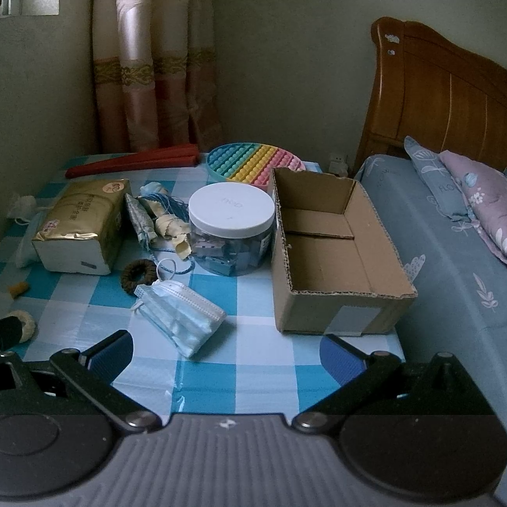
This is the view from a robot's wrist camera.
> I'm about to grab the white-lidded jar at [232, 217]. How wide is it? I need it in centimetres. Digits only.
8.6
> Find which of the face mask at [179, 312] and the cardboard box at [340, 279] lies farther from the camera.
cardboard box
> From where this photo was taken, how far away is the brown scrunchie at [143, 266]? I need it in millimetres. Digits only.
321
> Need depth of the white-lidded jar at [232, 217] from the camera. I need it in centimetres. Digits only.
30.0
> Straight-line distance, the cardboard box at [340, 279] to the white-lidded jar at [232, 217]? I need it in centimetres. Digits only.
15.1
